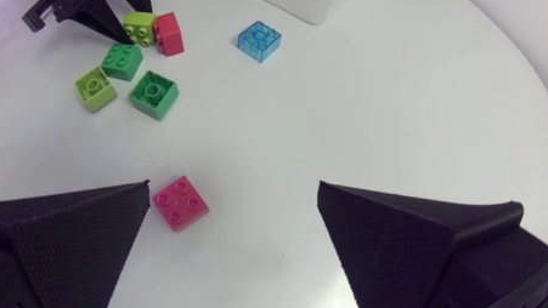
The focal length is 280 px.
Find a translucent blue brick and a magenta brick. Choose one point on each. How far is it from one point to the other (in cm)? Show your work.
Translucent blue brick: pixel (260, 36), depth ≈ 26.6 cm
Magenta brick: pixel (179, 203), depth ≈ 19.3 cm
Difference across the image ≈ 15.8 cm
Depth difference = 26.6 - 19.3 = 7.3 cm
Straight-line distance = √(difference across the image² + depth difference²) = √(15.8² + 7.3²) = 17.4 cm
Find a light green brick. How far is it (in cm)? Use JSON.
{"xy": [95, 89], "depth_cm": 23.3}
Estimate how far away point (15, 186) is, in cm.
20.5
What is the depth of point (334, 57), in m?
0.282
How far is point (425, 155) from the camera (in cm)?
23.4
